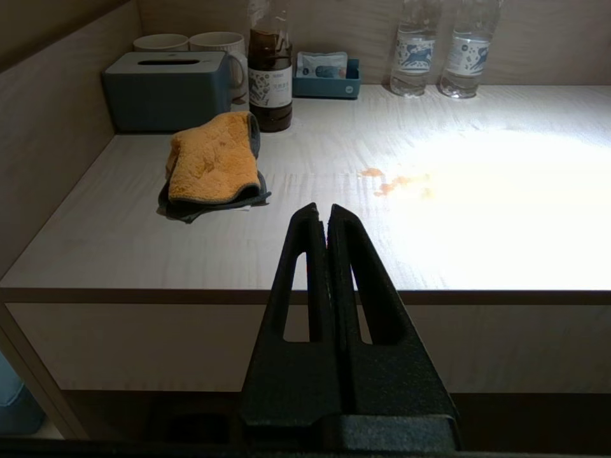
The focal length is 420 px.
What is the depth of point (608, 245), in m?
0.411
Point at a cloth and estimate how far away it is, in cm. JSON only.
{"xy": [216, 182], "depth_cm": 46.7}
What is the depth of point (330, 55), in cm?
70.5
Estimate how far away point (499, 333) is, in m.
0.398
